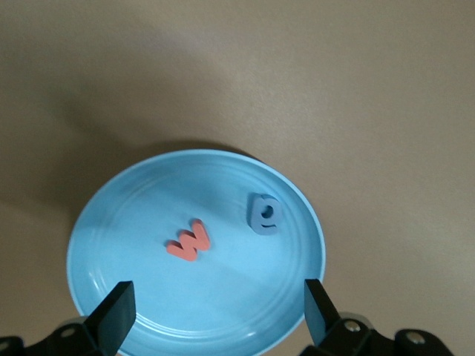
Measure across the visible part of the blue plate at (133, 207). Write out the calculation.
True size ≈ 19.1 cm
Edges: (67, 252), (325, 252)
Size in the image = 325 - 67 = 258 px
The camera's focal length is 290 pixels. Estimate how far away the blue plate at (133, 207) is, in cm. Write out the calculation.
Distance from the camera = focal length × true size / size in the image = 290 × 19.1 / 258 = 21.5 cm
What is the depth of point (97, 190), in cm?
21.7
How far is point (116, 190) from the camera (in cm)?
20.0
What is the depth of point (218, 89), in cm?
20.7
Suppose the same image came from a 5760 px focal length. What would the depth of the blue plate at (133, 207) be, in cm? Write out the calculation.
Distance from the camera = focal length × true size / size in the image = 5760 × 19.1 / 258 = 426.4 cm
